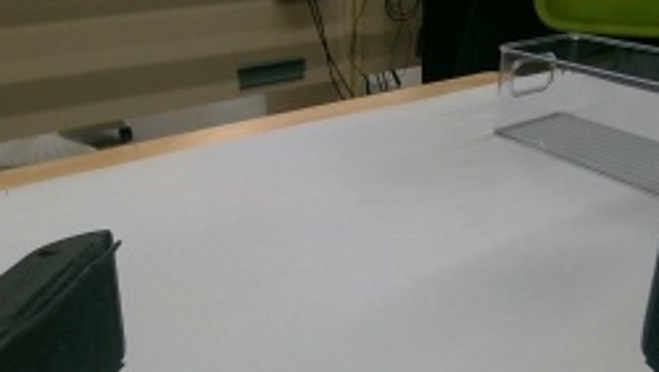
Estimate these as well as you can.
The camera is separated from the spot at pixel <641, 98> by 38.2 cm.
Of the spot at pixel <396, 9> and the spot at pixel <127, 27>, the more distant from the viewpoint is the spot at pixel <396, 9>.
The spot at pixel <388, 72> appears at a camera distance of 186.9 cm.
